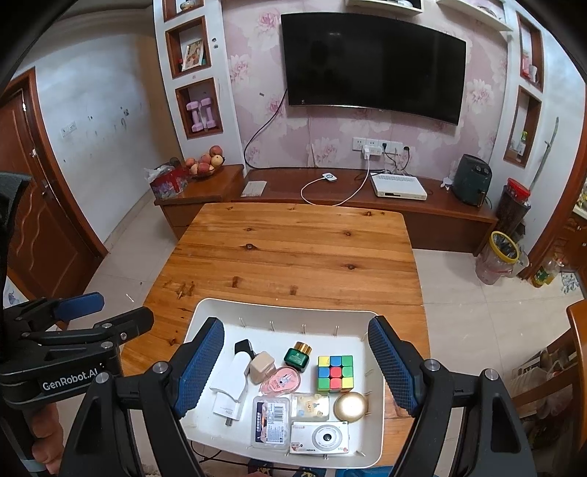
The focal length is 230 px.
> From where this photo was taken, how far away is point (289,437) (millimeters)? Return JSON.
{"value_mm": 256}
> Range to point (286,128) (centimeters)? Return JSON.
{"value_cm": 123.6}
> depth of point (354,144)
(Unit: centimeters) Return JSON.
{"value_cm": 125.6}
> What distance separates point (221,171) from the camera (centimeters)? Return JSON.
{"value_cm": 127.7}
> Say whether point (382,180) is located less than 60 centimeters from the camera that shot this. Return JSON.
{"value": false}
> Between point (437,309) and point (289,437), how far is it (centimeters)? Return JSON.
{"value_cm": 113.9}
